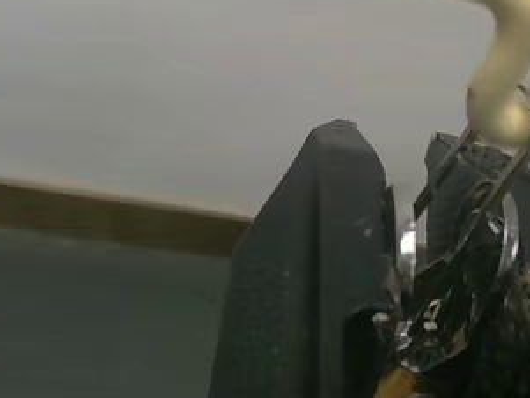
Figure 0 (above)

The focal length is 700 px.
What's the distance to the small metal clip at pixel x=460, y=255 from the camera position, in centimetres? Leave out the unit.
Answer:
7.7
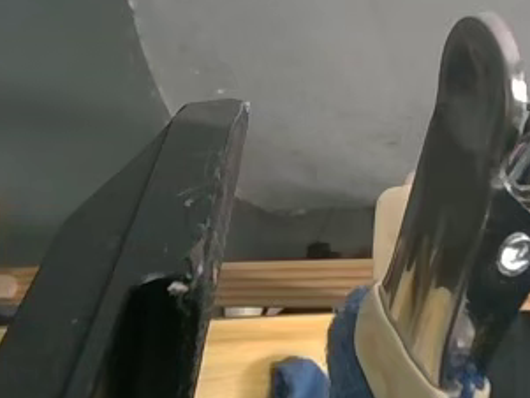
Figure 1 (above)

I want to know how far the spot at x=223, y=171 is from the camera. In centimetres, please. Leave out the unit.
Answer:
7.6
